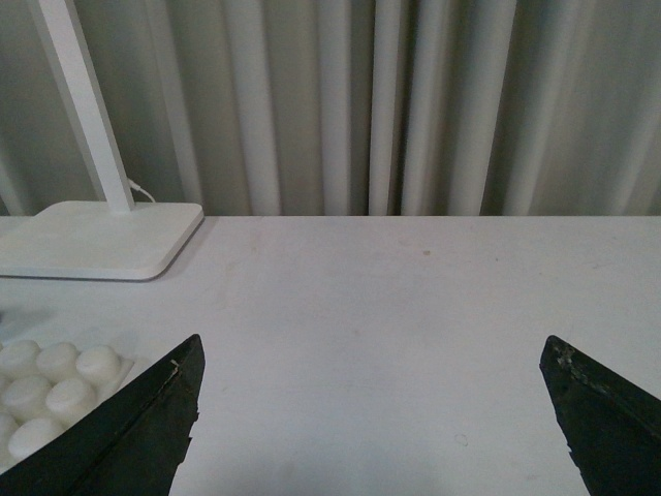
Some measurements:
### please estimate depth for the surface at <85, 53>
Measure in centimeters.
43.3

### please estimate depth for the surface at <555, 48>
Measure in centimeters.
45.3

### please estimate depth for the surface at <484, 476>
Measure in centimeters.
24.3

### please estimate depth for the surface at <260, 282>
Measure in centimeters.
42.2

### please estimate depth for the surface at <41, 103>
Measure in centimeters.
54.2

### please estimate depth for the surface at <11, 238>
Measure in centimeters.
47.6

### Is the surface at <605, 338> more distant from the camera than 63 centimetres?
No

### The surface at <484, 476> to the surface at <555, 48>, how far, in centimeters?
44.7

